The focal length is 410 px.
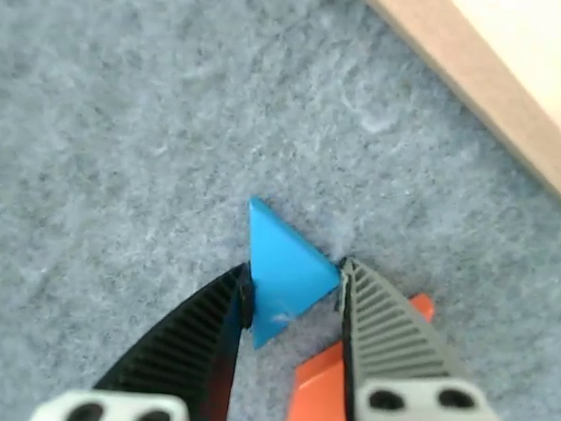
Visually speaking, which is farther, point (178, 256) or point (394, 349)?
point (178, 256)

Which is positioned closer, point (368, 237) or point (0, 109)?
point (0, 109)

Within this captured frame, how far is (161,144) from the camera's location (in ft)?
0.330

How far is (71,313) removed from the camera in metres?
0.121

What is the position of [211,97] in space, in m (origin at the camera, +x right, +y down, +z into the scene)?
(-0.016, -0.026, 0.096)

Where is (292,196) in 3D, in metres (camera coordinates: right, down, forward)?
(0.003, -0.004, 0.108)

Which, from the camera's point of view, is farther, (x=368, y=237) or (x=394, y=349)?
(x=368, y=237)

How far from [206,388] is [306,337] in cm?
5.4

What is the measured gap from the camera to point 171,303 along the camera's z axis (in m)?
0.122

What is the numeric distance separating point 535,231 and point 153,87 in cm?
10.9

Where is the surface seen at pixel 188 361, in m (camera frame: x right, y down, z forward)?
(-0.020, 0.032, 0.088)

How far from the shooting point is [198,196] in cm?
10.7

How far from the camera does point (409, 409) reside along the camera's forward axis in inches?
2.77

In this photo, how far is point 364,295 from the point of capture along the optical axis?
0.103m

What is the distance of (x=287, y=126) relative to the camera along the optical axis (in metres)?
0.100

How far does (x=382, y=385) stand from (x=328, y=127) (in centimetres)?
5.9

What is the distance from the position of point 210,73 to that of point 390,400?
0.077 m

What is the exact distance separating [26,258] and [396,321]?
0.319 ft

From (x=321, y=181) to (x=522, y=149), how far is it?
0.048 meters

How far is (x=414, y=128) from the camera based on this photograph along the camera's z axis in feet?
0.335

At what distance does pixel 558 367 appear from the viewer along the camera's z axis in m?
0.142
